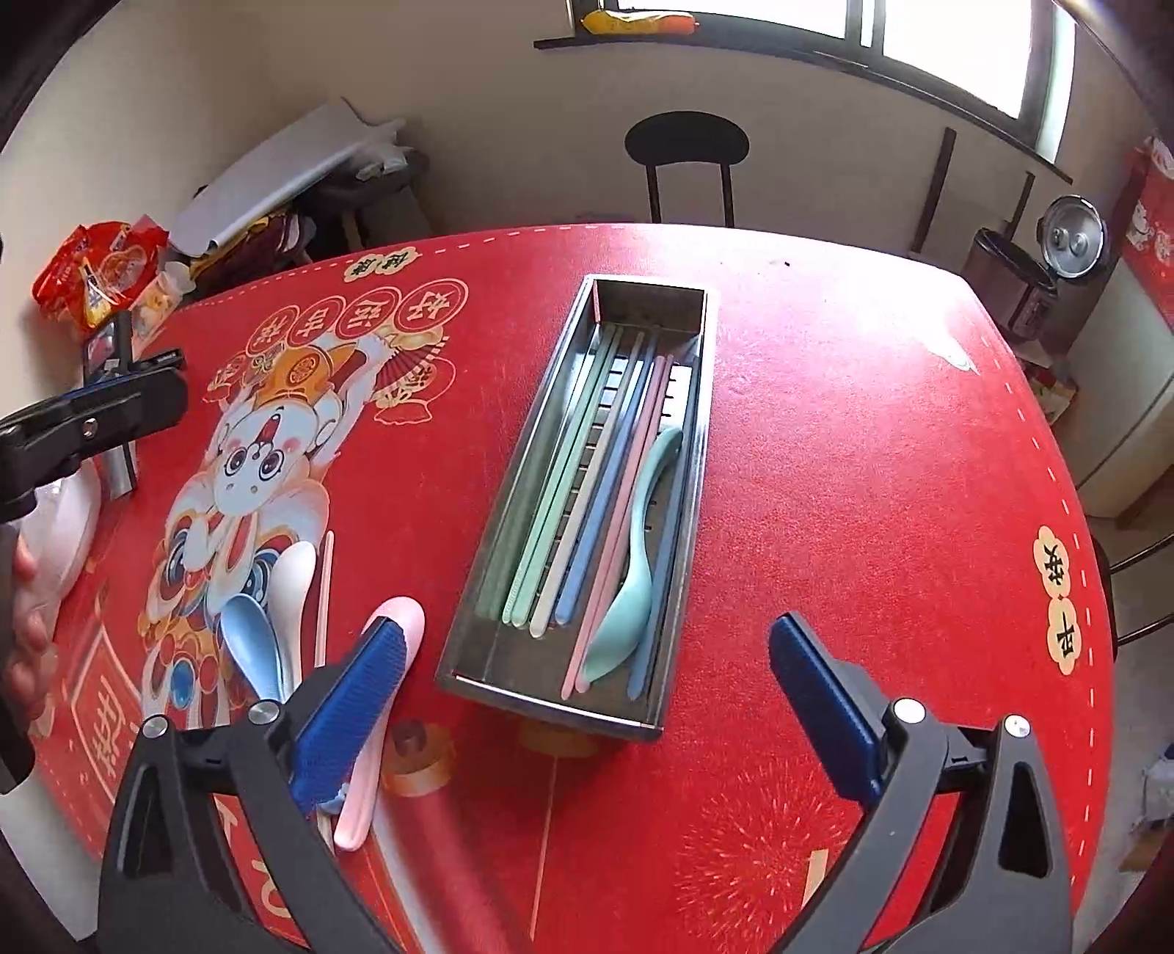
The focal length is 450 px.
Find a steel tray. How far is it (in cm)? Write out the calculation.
Position in the image: (513, 478)
Endpoints: (503, 483), (694, 520)
Size in the image = sqrt((694 - 503)**2 + (520 - 483)**2) = 195 px
Actual size ~ 9.4 cm
Depth = focal length * actual size / size in the image = 450 * 9.4 / 195 = 21.7 cm
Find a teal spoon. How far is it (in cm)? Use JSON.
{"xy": [636, 575], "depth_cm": 20.1}
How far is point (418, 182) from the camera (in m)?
0.957
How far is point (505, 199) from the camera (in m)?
1.033
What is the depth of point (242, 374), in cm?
37.5
